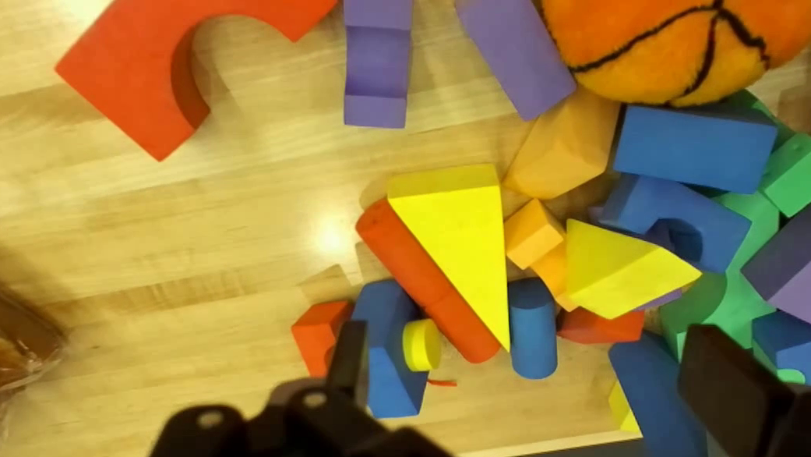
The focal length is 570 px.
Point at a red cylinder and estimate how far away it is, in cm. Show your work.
Position in the image: (431, 288)
Opposite edges: (411, 297), (442, 272)
Size in the image = sqrt((442 - 411)^2 + (297 - 272)^2) = 40 px
Actual size: about 3.1 cm
Depth = focal length * actual size / size in the image = 570 * 3.1 / 40 = 44.2 cm
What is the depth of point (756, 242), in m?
0.400
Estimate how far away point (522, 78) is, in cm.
33.1
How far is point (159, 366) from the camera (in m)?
0.514
